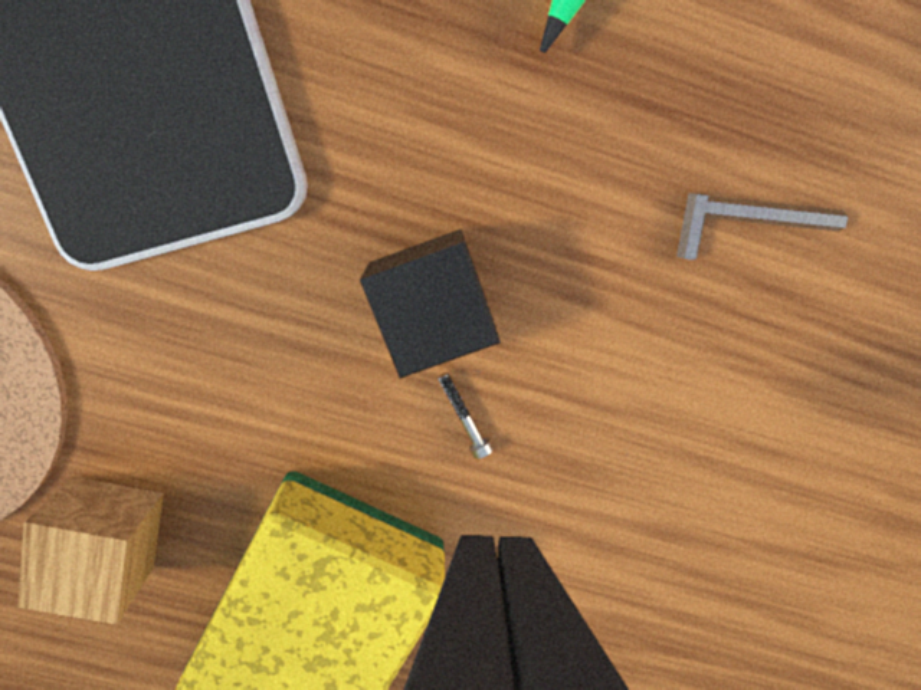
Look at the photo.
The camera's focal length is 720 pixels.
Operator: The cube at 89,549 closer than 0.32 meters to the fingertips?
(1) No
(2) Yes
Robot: 2
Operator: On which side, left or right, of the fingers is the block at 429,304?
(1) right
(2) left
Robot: 2
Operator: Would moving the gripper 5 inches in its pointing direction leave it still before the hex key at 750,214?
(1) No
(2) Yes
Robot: 1
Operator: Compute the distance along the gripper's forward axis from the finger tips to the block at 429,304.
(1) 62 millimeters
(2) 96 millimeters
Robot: 1
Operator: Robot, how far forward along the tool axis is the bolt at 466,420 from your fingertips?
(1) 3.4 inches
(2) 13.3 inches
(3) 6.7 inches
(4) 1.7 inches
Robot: 1
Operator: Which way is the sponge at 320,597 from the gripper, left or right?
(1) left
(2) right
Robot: 1
